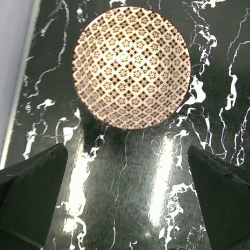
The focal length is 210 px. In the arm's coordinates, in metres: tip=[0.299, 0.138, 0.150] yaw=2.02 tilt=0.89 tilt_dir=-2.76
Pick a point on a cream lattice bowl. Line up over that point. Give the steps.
Cream lattice bowl: at (131, 67)
Going straight down, the gripper lands at: (120, 139)
Error right in the image ≈ 0.009 m
Error up in the image ≈ 0.086 m
Image right, in the arm's axes = (cos(yaw), sin(yaw)) = (cos(2.02), sin(2.02)) = (-0.434, 0.901)
Image up, in the arm's axes = (-sin(yaw), cos(yaw)) = (-0.901, -0.434)
Move = error right · image right + error up · image up = 0.009 · (-0.434, 0.901) + 0.086 · (-0.901, -0.434) = (-0.081, -0.029) m
New position = tip + move = (0.299, 0.138) + (-0.081, -0.029) = (0.218, 0.109) m
Distance to move = √((-0.081)² + (-0.029)²) = 0.086 m
Lined up before the move (within 0.02 m)? 0.086 ≥ 0.02, so no
